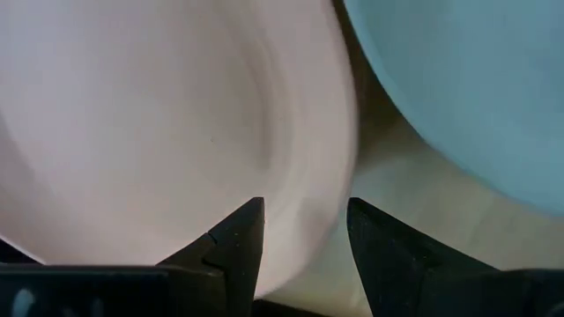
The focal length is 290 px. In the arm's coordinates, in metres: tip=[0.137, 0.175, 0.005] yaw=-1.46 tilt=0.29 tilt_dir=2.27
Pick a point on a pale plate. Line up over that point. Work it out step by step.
Pale plate: at (179, 110)
Where the gripper would land: (314, 195)
Error right in the picture ≈ -0.063 m
Error up in the picture ≈ 0.028 m
Picture right, in the arm's axes = (cos(yaw), sin(yaw)) = (cos(-1.46), sin(-1.46)) = (0.111, -0.994)
Picture up, in the arm's axes = (-sin(yaw), cos(yaw)) = (0.994, 0.111)
Move = error right * picture right + error up * picture up = -0.063 * (0.111, -0.994) + 0.028 * (0.994, 0.111) = (0.021, 0.066) m
Goal = tip + move = (0.137, 0.175) + (0.021, 0.066) = (0.158, 0.241) m
Length of the move = sqrt(0.021^2 + 0.066^2) = 0.069 m
Lined up already (within 0.02 m)? 0.069 >= 0.02, so no
